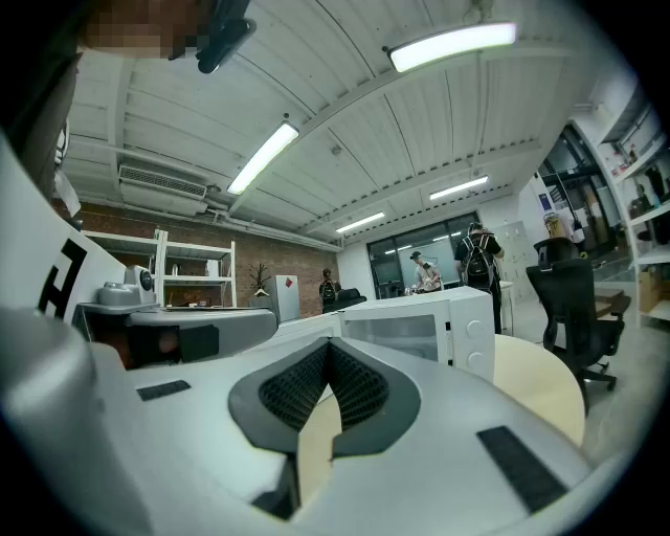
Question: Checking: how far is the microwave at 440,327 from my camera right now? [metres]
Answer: The depth is 0.35 m.

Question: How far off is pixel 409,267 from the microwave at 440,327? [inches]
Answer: 171 in or so.

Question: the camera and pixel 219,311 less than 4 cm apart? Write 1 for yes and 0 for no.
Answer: 0

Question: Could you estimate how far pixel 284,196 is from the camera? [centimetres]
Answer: About 278 cm.

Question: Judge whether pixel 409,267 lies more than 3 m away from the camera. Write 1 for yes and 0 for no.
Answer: 1

